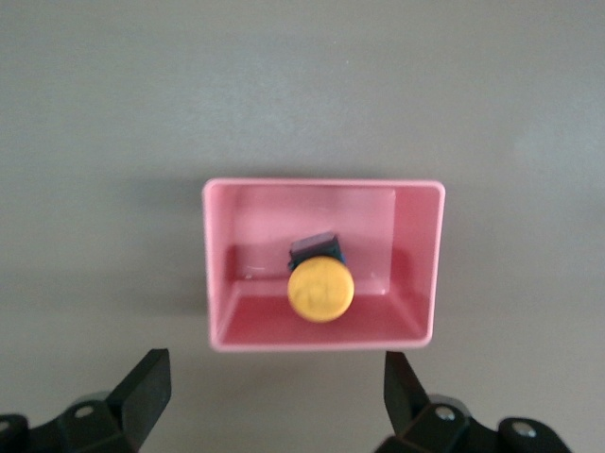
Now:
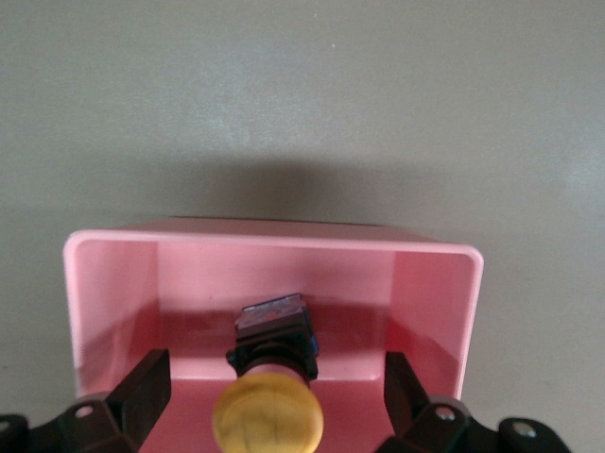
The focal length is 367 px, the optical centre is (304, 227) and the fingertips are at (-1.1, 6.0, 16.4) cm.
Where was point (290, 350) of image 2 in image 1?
[330, 256]
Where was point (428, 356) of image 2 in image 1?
[416, 265]
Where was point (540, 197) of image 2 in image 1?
[495, 159]
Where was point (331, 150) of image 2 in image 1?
[348, 131]
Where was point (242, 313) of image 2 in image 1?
[293, 244]
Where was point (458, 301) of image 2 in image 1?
[430, 223]
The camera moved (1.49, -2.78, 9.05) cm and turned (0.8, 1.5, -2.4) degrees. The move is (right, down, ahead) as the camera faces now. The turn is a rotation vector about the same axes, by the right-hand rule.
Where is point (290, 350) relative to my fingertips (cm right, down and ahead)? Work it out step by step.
Match in image 1: (330, 256)
Lens distortion: small
Without the rotation = (330, 256) rotated by (-0.8, -1.5, 2.4) degrees = (319, 262)
Parallax in y = 262 - 350 = -88 px
Pixels from centre = 262 - 227 = 35 px
Depth = (focal length * move down - pixels from centre * move ahead) / parallax = (367 * (-2.78) - 35 * 9.05) / (-88) = (-1020.26 - 316.75) / (-88) = -1337.01 / (-88) = 15.2 cm
Right of the camera = (x - centre x) * depth / focal length = (290 - 304) * 15.2 / 367 = -0.6 cm
Down from the camera = (y - centre y) * depth / focal length = (350 - 227) * 15.2 / 367 = 5.1 cm
Offset = (right, down, depth) - fingertips = (-0.6, 5.1, 15.2) - (-1.1, 6.0, 16.4) = (0.5, -0.9, -1.2) cm
Between the fingers? maybe
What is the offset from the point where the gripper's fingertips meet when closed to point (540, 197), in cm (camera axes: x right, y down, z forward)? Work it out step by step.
Match in image 1: (495, 159)
Lens distortion: small
Without the rotation = (495, 159) rotated by (-0.8, -1.5, 2.4) degrees = (485, 173)
Parallax in x = 485 - 540 = -55 px
Pixels from centre = 485 - 304 = 181 px
Depth = (focal length * move right - pixels from centre * move ahead) / parallax = (367 * 1.49 - 181 * 9.05) / (-55) = (546.83 - 1638.05) / (-55) = -1091.22 / (-55) = 19.8 cm
Right of the camera = (x - centre x) * depth / focal length = (540 - 304) * 19.8 / 367 = 12.7 cm
Down from the camera = (y - centre y) * depth / focal length = (197 - 227) * 19.8 / 367 = -1.6 cm
Offset = (right, down, depth) - fingertips = (12.7, -1.6, 19.8) - (-1.1, 6.0, 16.4) = (13.8, -7.6, 3.4) cm
Between the fingers? no
